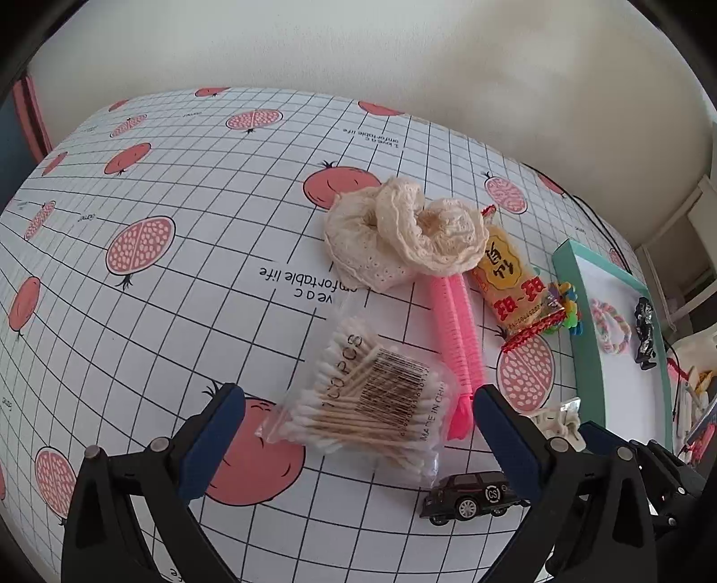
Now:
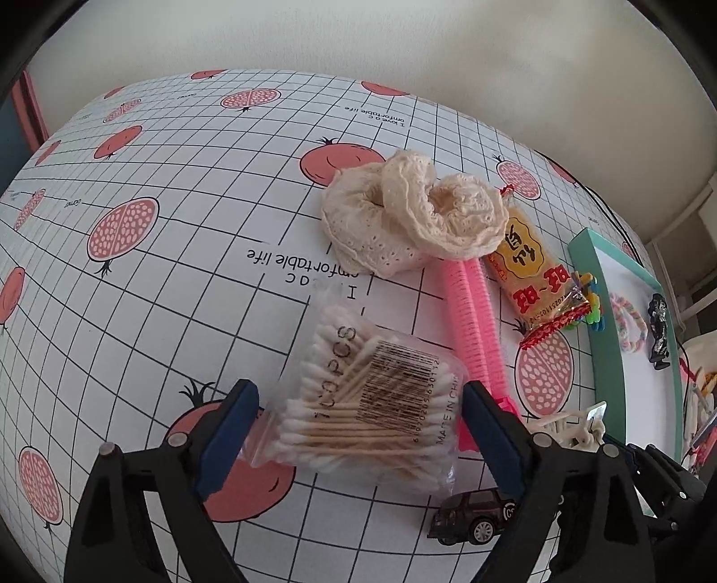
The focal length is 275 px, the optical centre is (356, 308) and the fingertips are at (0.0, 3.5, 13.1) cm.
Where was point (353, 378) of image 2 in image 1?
[358, 377]
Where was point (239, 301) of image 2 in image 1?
[254, 313]
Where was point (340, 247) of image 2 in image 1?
[341, 266]
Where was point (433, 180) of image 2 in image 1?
[423, 204]
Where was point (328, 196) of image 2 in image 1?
[329, 220]
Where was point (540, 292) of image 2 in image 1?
[518, 301]
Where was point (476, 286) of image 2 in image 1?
[458, 298]
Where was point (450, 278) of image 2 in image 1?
[436, 291]
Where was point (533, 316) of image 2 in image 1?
[512, 323]
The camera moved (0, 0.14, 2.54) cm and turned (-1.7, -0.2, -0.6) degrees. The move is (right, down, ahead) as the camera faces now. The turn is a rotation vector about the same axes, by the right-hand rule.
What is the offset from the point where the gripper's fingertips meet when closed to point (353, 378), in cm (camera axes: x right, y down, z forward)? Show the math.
Same point in image 1: (358, 377)
Lens distortion: small
With the camera's turn undone = (358, 377) rotated by (1.7, 0.2, 0.6) degrees = (358, 368)
Shift in y = 368 − 378 = -10 px
Pixels from centre = 368 − 308 = 60 px
Depth = (focal length × move down − pixels from centre × move ahead) / shift = (275 × 0.14 − 60 × 2.54) / (-10) = (38.5 − 152.4) / (-10) = -113.9 / (-10) = 11.4 cm
Right of the camera = (x − centre x) × depth / focal length = (353 − 356) × 11.4 / 275 = -0.1 cm
Down from the camera = (y − centre y) × depth / focal length = (378 − 308) × 11.4 / 275 = 2.9 cm
Offset = (right, down, depth) − fingertips = (-0.1, 2.9, 11.4) − (0.0, 3.5, 13.1) = (-0.1, -0.6, -1.7) cm
Between the fingers? yes
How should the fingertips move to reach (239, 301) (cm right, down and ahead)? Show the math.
Same point in image 1: (254, 313)
Lens distortion: too large to triangulate
Depth by eye ≈ 14.2 cm
Right of the camera ≈ -6.4 cm
Down from the camera ≈ -0.4 cm
Offset = (right, down, depth) − fingertips = (-6.4, -0.4, 14.2) − (0.0, 3.5, 13.1) = (-6.4, -3.9, 1.1) cm
Between the fingers? no
